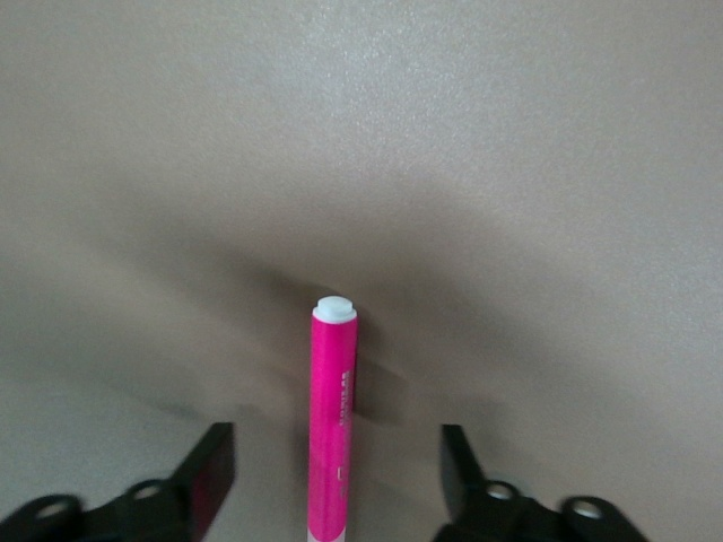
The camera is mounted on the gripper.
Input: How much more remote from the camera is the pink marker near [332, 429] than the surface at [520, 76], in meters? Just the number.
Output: 0.02
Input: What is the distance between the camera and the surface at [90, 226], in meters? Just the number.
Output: 0.15
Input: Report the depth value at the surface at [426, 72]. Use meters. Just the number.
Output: 0.13
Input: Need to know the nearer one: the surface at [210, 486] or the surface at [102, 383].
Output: surface at [210, 486]
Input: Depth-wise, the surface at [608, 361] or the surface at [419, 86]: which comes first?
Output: surface at [419, 86]
